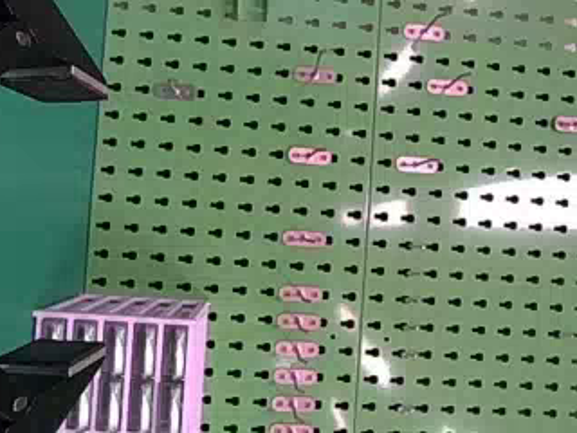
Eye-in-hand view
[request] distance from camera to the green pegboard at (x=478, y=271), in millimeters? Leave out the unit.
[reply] 715
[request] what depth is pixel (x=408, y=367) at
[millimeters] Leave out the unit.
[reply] 703
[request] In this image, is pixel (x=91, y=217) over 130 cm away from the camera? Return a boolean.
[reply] False
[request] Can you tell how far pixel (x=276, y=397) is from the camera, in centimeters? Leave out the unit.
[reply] 68.6
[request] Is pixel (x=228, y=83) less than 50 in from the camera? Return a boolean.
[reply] True
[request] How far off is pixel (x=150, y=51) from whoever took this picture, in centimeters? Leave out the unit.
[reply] 68.7
